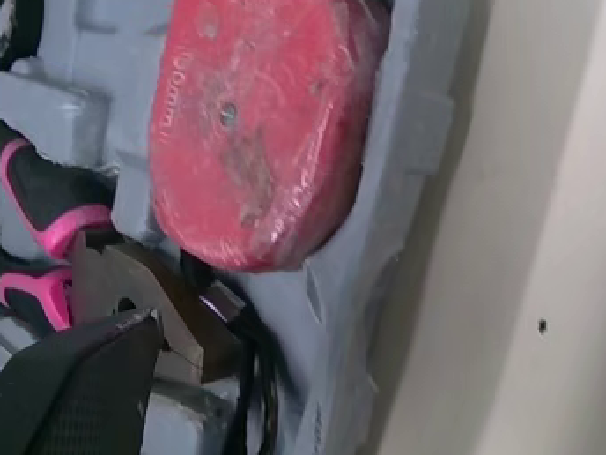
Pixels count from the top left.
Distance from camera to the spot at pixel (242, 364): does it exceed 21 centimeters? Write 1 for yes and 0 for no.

0

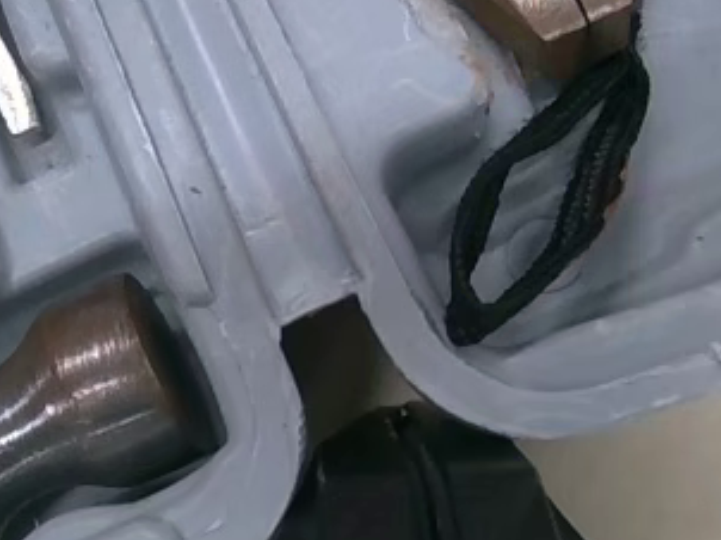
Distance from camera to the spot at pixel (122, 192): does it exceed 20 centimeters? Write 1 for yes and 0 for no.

0

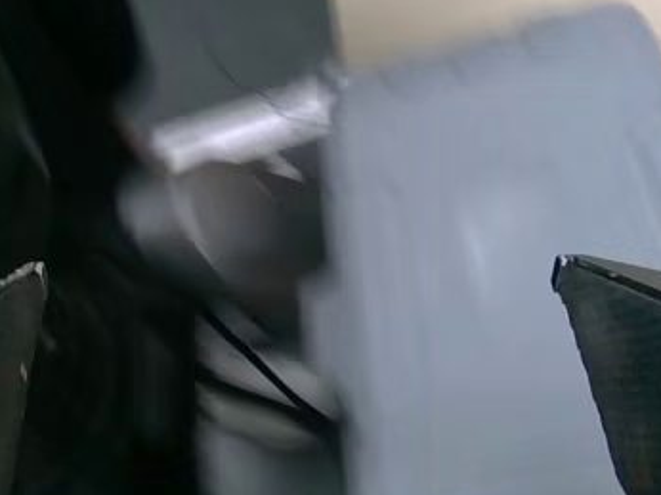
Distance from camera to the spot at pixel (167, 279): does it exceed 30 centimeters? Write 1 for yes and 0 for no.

1

